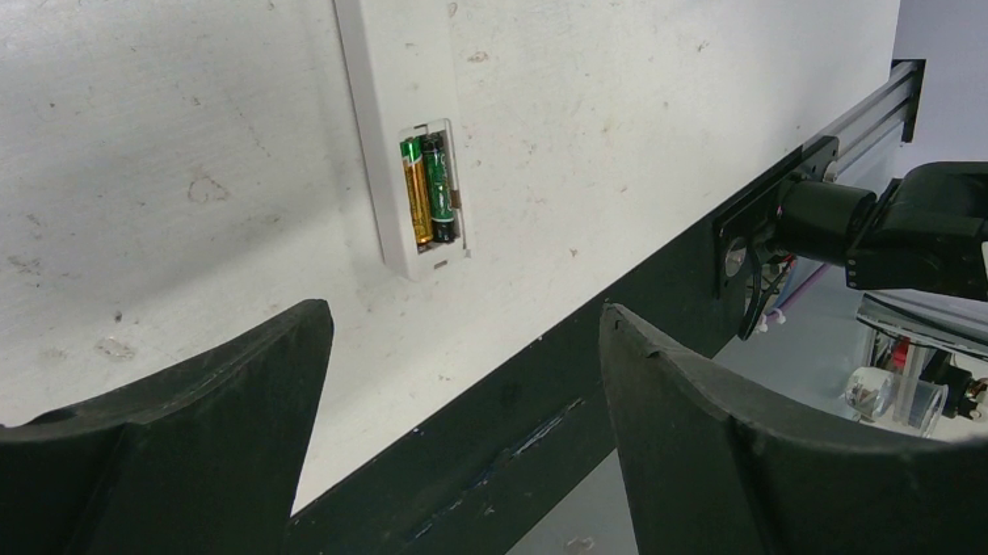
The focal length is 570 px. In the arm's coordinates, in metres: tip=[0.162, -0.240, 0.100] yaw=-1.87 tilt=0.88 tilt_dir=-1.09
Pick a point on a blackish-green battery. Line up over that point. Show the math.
Blackish-green battery: at (434, 151)
Where the gripper would land: (313, 233)
Offset right in the image: about 0.043 m
Offset up in the image: about 0.030 m
Image right, in the arm's axes = (cos(yaw), sin(yaw)) = (cos(-1.87), sin(-1.87)) = (-0.295, -0.956)
Image up, in the arm's axes = (-sin(yaw), cos(yaw)) = (0.956, -0.295)
Move = offset right * image right + offset up * image up = 0.043 * (-0.295, -0.956) + 0.030 * (0.956, -0.295) = (0.016, -0.050) m
Target = tip + move = (0.162, -0.240) + (0.016, -0.050) = (0.178, -0.290) m
Distance to move = sqrt(0.016^2 + (-0.050)^2) = 0.052 m
Lined up to begin with (within 0.02 m)? 0.052 >= 0.02, so no
